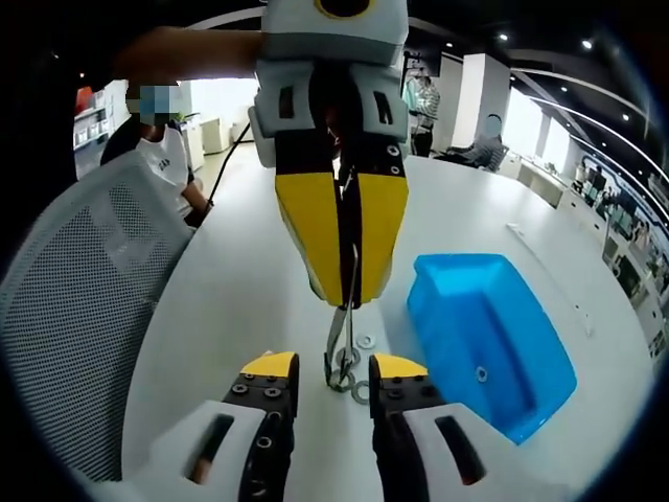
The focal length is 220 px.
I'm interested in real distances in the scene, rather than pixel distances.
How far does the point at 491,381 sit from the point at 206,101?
194.61 inches

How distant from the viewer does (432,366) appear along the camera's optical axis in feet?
0.470

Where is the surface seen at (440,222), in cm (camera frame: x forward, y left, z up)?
(33.8, -17.3, 5.5)

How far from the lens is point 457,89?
2.866m

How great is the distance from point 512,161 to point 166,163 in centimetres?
346.2

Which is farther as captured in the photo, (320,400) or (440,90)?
(440,90)

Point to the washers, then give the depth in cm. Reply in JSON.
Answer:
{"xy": [367, 342], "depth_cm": 17.1}

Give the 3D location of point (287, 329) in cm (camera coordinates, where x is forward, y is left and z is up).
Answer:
(17.5, 4.1, -6.3)

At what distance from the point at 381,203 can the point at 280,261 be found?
18.0 centimetres

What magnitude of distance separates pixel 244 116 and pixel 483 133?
3.982 meters

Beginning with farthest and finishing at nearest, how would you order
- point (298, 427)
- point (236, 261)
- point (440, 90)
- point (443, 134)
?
point (443, 134) → point (440, 90) → point (236, 261) → point (298, 427)

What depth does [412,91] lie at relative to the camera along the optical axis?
138.7cm

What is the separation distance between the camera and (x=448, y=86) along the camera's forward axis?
2859 mm

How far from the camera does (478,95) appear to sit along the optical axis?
2.506 m

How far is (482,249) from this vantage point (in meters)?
0.288

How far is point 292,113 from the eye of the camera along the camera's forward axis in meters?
0.079

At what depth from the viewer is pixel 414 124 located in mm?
1771

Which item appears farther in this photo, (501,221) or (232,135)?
(232,135)
